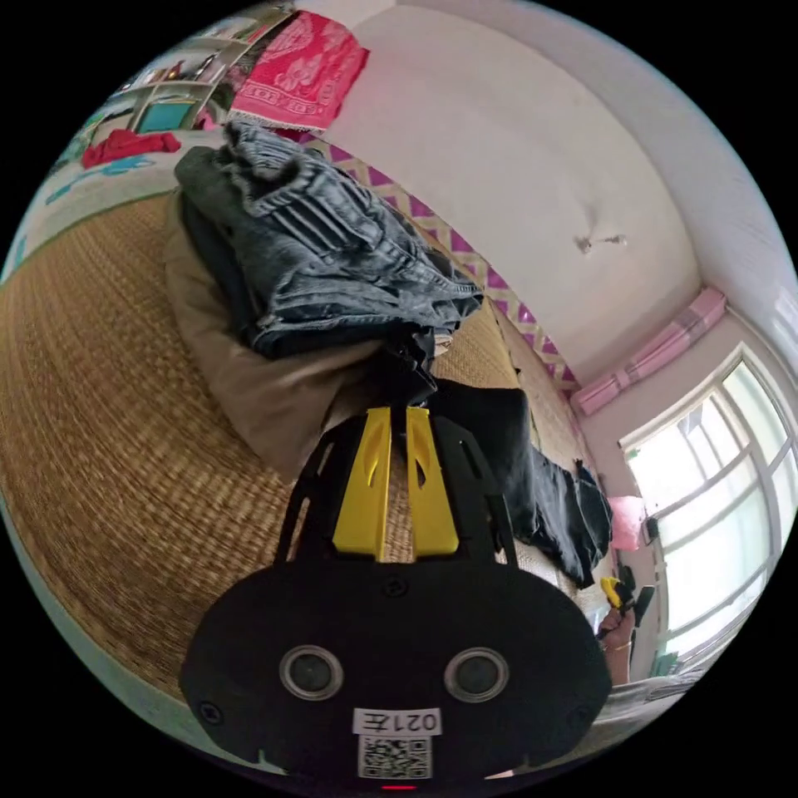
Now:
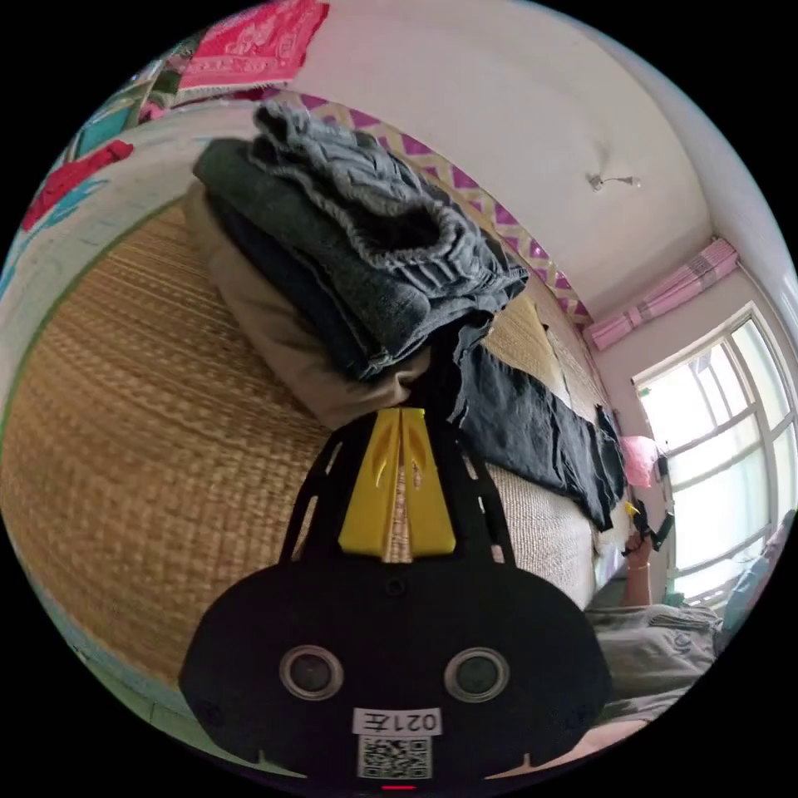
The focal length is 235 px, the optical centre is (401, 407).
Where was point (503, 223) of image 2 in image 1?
[494, 287]
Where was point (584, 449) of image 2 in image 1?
[557, 497]
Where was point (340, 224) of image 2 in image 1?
[241, 190]
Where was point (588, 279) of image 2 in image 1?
[575, 344]
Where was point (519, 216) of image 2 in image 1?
[509, 279]
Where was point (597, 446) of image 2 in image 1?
[575, 496]
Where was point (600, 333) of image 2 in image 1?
[587, 397]
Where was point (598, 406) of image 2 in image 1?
[578, 461]
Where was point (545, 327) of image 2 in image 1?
[516, 370]
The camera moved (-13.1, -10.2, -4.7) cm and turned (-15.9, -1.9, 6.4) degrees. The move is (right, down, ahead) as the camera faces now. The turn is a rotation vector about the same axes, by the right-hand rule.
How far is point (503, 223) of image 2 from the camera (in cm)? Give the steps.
Same point in image 1: (494, 287)
Lens distortion: too large to triangulate
Depth ≈ 170.2 cm
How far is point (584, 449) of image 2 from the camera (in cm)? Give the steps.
Same point in image 1: (557, 497)
Lens distortion: too large to triangulate
Depth ≈ 67.8 cm
